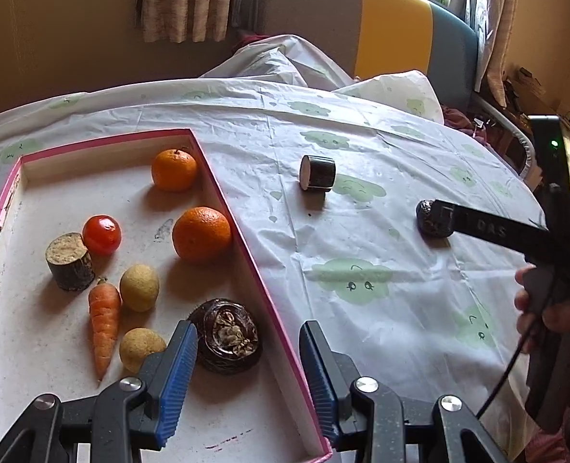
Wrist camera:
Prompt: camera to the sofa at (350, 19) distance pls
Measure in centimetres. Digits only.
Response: 89.1

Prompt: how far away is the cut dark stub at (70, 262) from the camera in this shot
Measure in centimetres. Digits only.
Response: 14.6

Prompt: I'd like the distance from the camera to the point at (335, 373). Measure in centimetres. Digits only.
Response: 8.3

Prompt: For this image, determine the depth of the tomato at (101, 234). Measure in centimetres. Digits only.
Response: 17.3

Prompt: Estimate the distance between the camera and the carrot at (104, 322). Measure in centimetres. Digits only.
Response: 13.8

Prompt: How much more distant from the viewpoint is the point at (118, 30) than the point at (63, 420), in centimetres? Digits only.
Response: 80.5

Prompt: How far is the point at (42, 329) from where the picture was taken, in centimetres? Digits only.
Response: 13.3

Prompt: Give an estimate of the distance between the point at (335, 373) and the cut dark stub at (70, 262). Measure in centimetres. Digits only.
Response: 16.3

